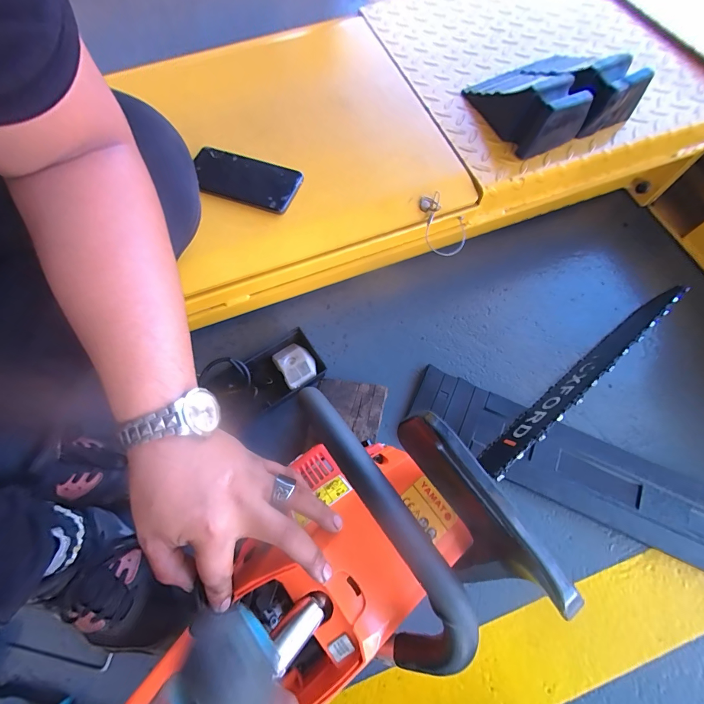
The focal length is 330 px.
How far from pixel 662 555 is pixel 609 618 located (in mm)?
114

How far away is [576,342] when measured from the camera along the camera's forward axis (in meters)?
0.576

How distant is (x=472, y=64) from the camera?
561mm

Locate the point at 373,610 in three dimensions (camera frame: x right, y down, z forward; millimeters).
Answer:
(17, 211, 270)

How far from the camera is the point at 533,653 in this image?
0.428m

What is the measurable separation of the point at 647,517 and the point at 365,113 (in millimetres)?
750

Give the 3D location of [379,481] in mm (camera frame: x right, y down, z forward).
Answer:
(19, 92, 235)

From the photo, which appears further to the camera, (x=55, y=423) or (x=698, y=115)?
(x=698, y=115)

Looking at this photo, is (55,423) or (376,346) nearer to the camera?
(55,423)

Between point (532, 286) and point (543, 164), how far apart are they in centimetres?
21.7

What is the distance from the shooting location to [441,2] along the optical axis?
576mm

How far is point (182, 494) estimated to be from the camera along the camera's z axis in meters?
0.231

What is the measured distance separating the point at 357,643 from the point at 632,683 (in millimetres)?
417

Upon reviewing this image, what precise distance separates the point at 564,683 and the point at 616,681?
0.210ft

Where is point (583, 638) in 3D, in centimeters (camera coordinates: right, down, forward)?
(29.9, 36.9, 42.8)

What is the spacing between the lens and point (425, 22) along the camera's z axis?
0.602m

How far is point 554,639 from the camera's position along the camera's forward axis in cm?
43.0

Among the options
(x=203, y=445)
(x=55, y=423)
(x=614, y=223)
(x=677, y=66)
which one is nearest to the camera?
(x=203, y=445)

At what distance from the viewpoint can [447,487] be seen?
287 mm

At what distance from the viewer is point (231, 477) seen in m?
0.253

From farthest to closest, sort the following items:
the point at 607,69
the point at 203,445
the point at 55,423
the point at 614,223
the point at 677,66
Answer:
the point at 614,223 → the point at 677,66 → the point at 607,69 → the point at 55,423 → the point at 203,445

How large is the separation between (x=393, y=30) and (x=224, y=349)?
0.658 metres
